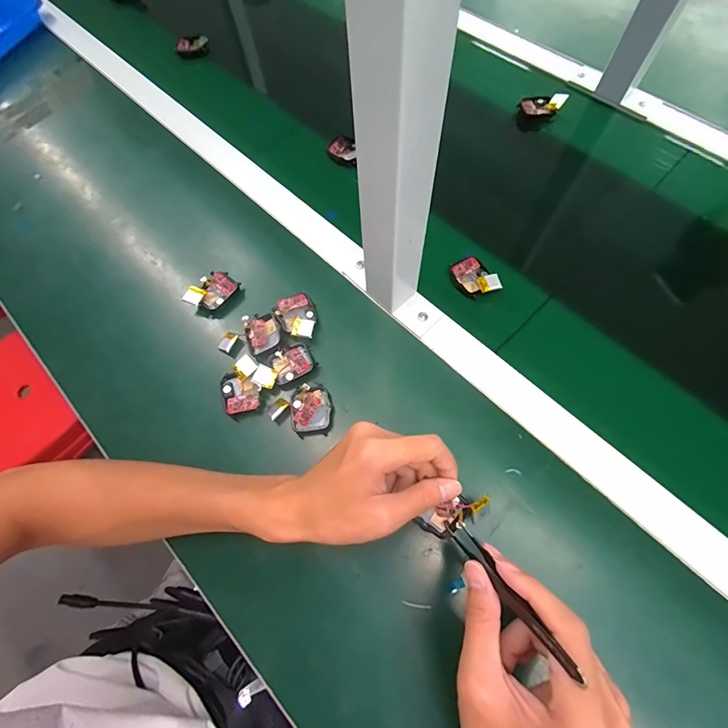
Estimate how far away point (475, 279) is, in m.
0.396
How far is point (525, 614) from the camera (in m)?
0.230
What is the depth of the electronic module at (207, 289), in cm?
40.8
